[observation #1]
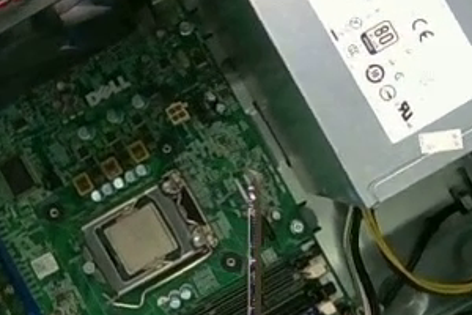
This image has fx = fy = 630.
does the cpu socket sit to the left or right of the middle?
left

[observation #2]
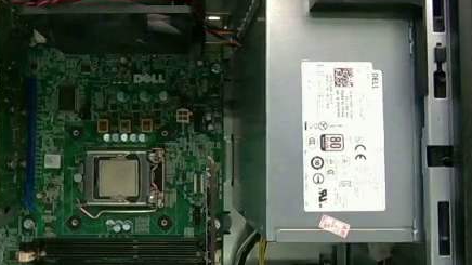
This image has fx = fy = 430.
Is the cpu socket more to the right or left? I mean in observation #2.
left

